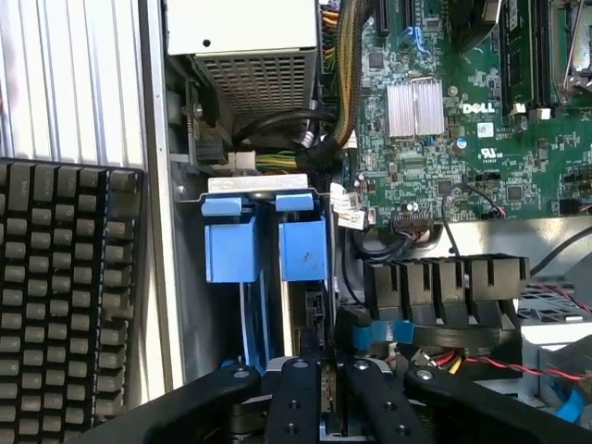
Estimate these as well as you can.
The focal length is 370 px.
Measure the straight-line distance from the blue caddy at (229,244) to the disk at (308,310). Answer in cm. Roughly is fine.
5
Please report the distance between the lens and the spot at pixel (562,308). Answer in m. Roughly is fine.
0.25
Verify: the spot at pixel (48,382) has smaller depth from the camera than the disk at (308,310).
no
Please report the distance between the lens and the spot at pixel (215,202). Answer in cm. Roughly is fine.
16
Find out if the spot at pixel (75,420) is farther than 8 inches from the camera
yes
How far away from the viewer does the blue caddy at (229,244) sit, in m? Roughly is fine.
0.16
